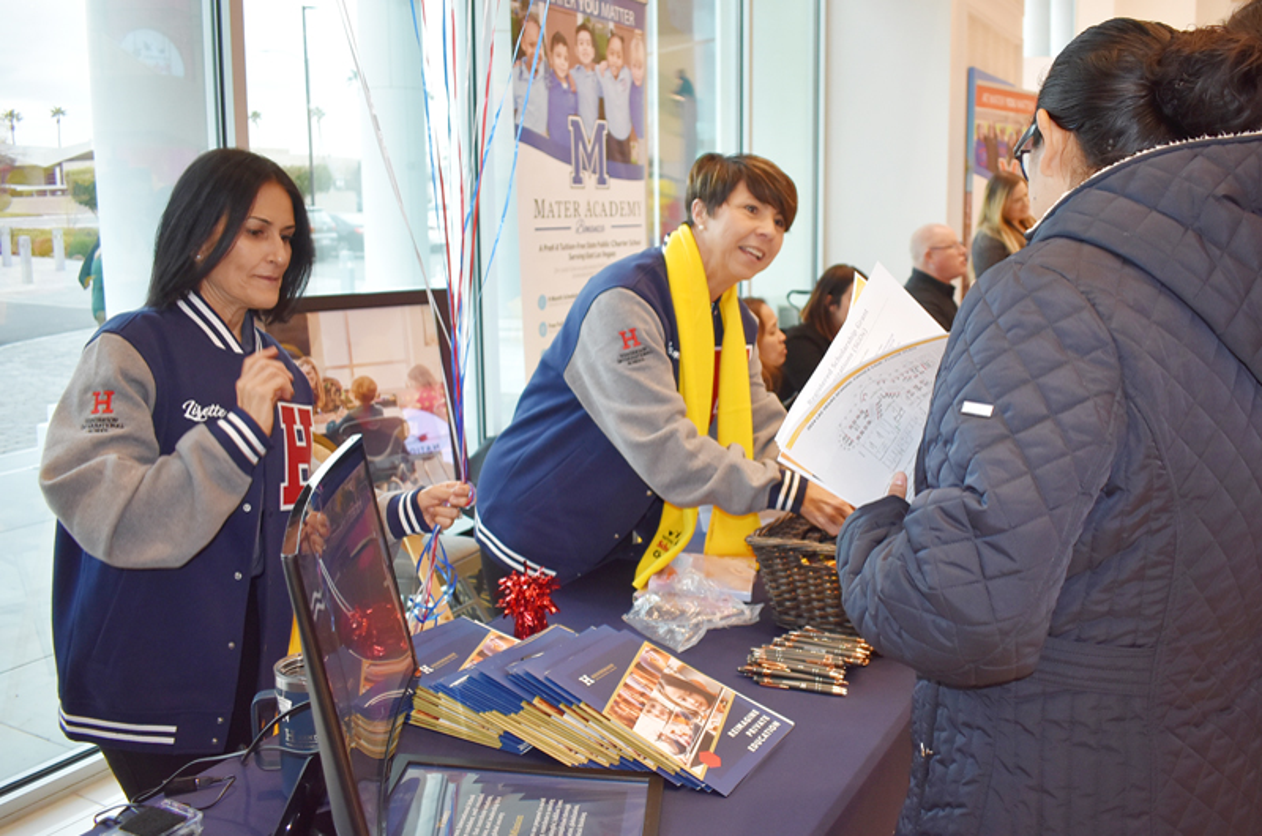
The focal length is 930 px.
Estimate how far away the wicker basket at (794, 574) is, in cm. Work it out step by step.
Edges: (790, 513), (813, 626)
Physical size ~ 18.8 cm
Size in the image = sqrt((813 - 790)**2 + (626 - 513)**2) = 115 px
Distance from the camera = focal length * physical size / size in the image = 930 * 18.8 / 115 = 152.0 cm
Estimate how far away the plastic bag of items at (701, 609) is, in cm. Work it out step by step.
Edges: (624, 621), (754, 570)
Physical size ~ 23.9 cm
Size in the image = sqrt((754 - 624)**2 + (621 - 570)**2) = 140 px
Distance from the camera = focal length * physical size / size in the image = 930 * 23.9 / 140 = 158.8 cm
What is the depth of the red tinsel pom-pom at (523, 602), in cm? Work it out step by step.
Edges: (525, 566), (525, 639)
Physical size ~ 11.4 cm
Size in the image = 639 - 566 = 73 px
Distance from the camera = focal length * physical size / size in the image = 930 * 11.4 / 73 = 145.2 cm
